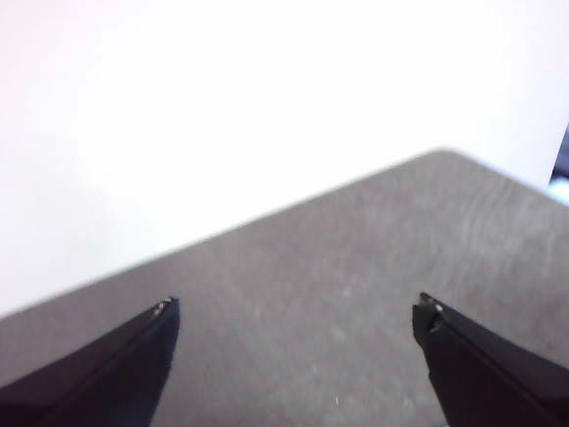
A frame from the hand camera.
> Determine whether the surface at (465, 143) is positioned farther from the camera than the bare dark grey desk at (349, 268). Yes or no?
Yes.
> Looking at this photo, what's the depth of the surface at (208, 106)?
About 767 millimetres.
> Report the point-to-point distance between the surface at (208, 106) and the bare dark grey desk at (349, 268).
About 385 millimetres.
